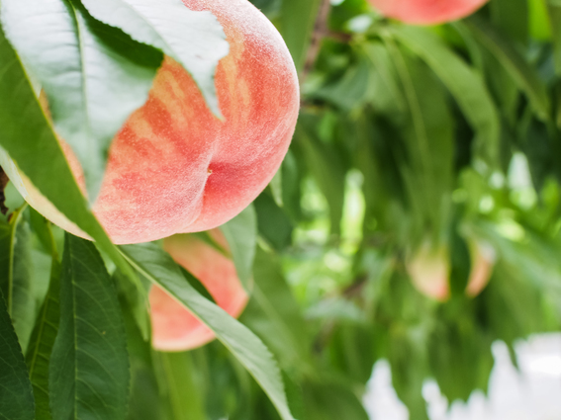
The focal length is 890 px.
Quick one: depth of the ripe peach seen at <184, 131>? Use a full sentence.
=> The distance between the lens and the ripe peach seen at <184, 131> is 21.2 centimeters.
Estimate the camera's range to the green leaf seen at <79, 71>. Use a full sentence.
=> The distance from the camera to the green leaf seen at <79, 71> is 18.5 centimeters.
